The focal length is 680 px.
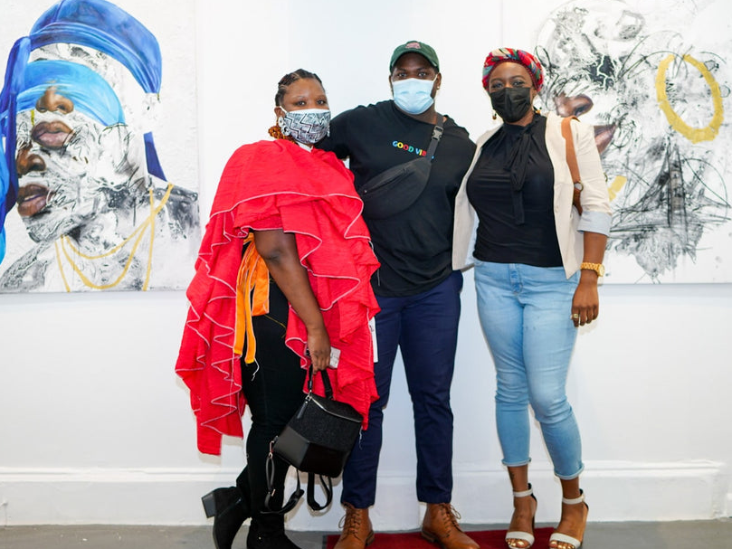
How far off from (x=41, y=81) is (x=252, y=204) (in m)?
1.34

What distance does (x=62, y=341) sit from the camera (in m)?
2.86

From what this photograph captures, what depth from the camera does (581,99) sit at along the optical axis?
2.76 meters

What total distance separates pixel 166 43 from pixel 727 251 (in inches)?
96.2

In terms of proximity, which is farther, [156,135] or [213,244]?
[156,135]

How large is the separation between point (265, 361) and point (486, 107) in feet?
4.60

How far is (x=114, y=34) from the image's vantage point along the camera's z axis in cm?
274

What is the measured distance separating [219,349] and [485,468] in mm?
1296

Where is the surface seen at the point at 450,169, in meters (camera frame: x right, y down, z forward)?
(0.30, -0.38, 2.44)

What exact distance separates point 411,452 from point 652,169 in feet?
5.01

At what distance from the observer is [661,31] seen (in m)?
2.74

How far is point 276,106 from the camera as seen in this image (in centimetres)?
226

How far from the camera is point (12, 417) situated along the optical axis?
286 centimetres

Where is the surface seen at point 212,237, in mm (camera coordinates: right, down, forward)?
(-500, -120, 2183)

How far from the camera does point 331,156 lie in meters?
2.35

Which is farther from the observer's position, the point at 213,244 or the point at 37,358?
the point at 37,358

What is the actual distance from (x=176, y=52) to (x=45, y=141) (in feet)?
2.16

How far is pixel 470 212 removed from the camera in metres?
2.49

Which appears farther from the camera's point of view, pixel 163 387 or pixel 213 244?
pixel 163 387

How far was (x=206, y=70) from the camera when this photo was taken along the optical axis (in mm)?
2781

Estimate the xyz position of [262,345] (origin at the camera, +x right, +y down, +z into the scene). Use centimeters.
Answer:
(-33, 23, 218)
